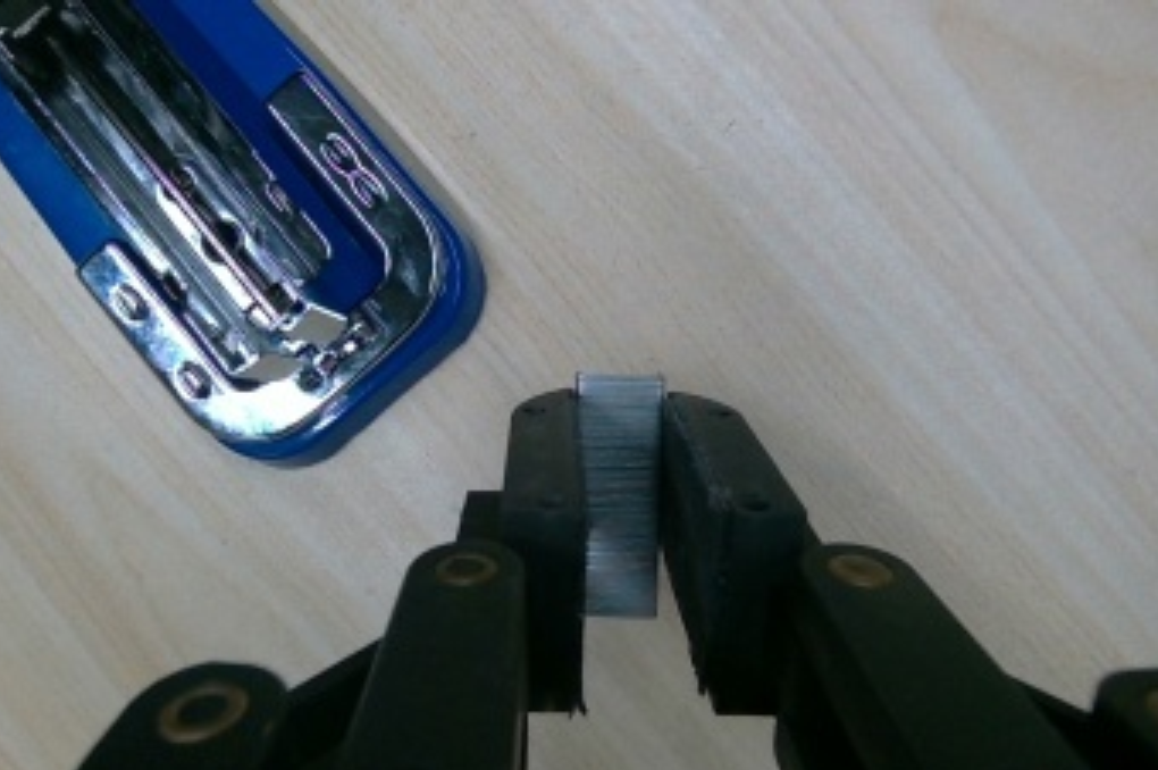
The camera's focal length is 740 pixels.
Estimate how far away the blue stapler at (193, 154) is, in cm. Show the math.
Real size ≈ 5.4 cm
Edges: (73, 258), (306, 59)
Apparent size = √((306 − 73)² + (258 − 59)²) = 306 px
Distance from the camera = focal length × real size / apparent size = 740 × 5.4 / 306 = 13.1 cm
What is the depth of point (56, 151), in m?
0.130
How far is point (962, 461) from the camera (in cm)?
13.4
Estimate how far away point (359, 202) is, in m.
0.124
